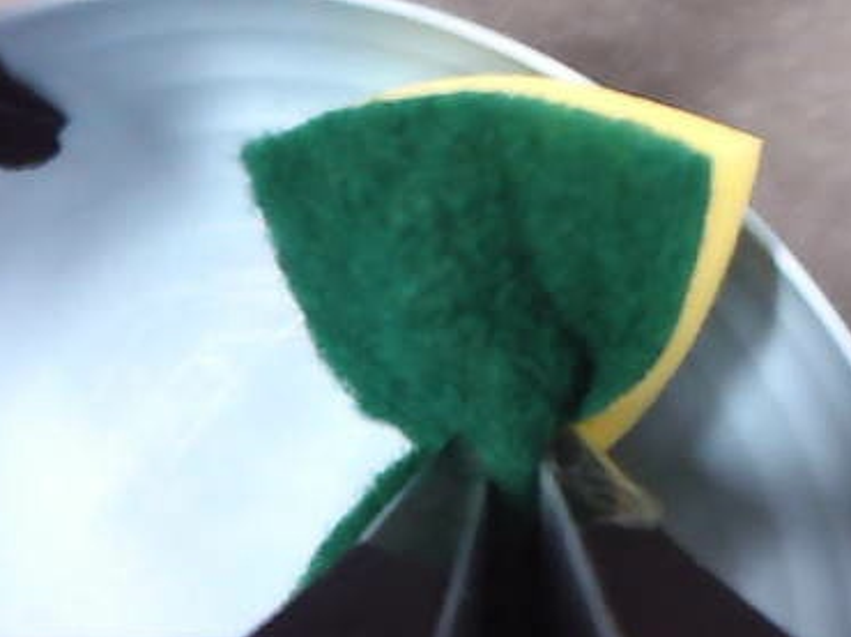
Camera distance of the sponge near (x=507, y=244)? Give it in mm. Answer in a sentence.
From where the picture was taken, the sponge near (x=507, y=244) is about 139 millimeters away.

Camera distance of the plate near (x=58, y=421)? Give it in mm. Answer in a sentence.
From where the picture was taken, the plate near (x=58, y=421) is about 217 millimeters away.

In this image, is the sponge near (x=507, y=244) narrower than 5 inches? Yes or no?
yes

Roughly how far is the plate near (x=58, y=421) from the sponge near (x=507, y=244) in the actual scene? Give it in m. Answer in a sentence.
The actual distance between the plate near (x=58, y=421) and the sponge near (x=507, y=244) is close to 0.127 meters.

